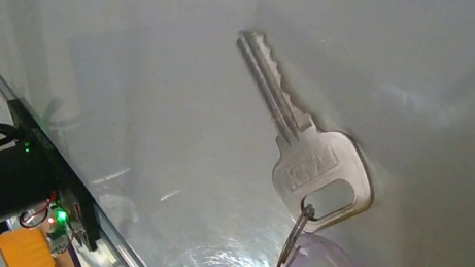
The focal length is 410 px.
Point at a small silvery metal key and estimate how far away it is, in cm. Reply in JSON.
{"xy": [318, 158], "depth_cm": 9.9}
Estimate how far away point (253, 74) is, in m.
0.109
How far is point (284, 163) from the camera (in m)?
0.109
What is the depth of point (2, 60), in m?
0.430
